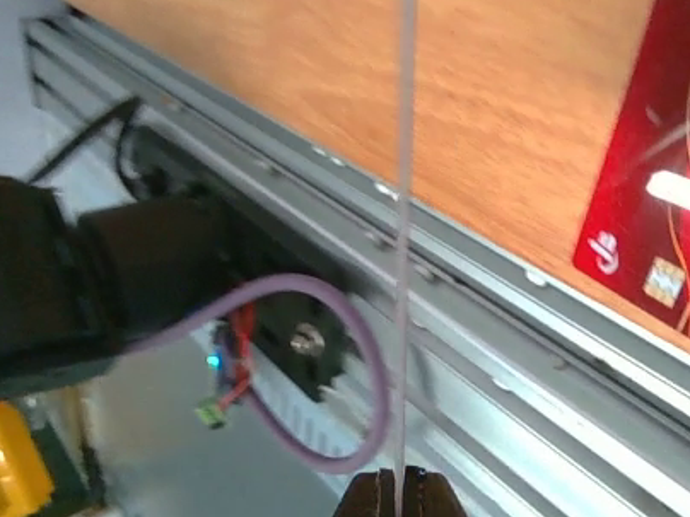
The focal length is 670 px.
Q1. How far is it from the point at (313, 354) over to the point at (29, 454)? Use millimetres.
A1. 591 millimeters.

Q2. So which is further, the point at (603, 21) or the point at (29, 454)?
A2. The point at (29, 454).

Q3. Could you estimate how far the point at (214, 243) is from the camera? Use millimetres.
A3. 321 millimeters.

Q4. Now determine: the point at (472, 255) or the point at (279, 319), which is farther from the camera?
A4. The point at (279, 319).

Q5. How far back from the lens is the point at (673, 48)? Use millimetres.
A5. 147 millimeters.

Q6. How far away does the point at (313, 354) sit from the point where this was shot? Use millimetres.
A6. 295 millimeters.

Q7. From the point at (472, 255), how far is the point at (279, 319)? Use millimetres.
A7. 118 millimeters.

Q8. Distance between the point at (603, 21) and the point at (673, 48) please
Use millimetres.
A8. 20 millimeters.

